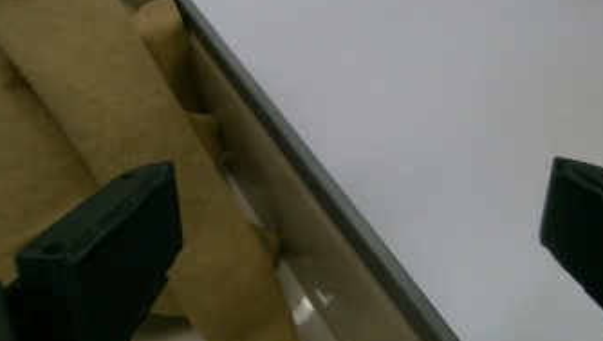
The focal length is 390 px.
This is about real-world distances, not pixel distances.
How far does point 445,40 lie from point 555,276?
18.8 cm

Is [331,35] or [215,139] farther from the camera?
[331,35]

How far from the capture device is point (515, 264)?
20.3 cm

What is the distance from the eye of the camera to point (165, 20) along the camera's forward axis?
0.568ft

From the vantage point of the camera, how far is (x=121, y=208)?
70 mm

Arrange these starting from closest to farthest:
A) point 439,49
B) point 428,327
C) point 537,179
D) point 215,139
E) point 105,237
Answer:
1. point 105,237
2. point 428,327
3. point 215,139
4. point 537,179
5. point 439,49

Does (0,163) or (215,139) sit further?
(215,139)

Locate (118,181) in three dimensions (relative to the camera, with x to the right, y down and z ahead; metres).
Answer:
(-0.036, 0.002, 0.080)

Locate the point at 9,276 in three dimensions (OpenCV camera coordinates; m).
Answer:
(-0.093, 0.034, 0.130)

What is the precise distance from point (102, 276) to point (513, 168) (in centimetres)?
23.6

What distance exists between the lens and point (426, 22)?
311mm

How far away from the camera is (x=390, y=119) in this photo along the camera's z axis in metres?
0.255

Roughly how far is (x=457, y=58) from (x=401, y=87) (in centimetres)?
5.8

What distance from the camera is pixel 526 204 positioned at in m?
0.222

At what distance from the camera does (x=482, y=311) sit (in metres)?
0.190

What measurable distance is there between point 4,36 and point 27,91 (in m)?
0.019

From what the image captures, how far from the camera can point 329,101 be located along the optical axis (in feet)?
0.860

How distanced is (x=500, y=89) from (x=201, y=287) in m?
0.246

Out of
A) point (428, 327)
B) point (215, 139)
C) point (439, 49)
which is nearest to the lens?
point (428, 327)

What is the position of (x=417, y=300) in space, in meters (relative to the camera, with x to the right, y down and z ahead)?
(0.031, 0.034, 0.104)

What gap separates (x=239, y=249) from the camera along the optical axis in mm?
133

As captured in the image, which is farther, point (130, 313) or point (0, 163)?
point (0, 163)

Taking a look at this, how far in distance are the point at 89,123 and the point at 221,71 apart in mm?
64
